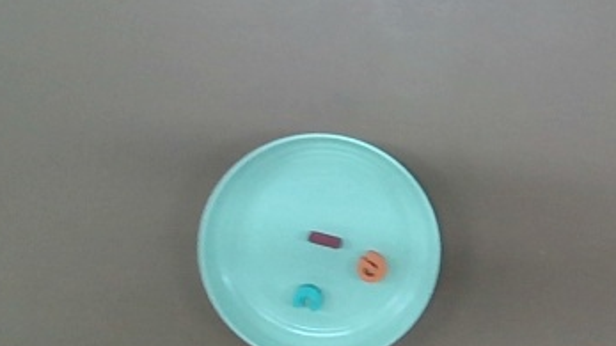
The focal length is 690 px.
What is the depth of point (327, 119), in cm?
58.1
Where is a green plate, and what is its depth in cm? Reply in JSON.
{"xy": [302, 185], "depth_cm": 58.0}
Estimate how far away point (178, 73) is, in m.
0.573
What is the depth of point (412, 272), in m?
0.583
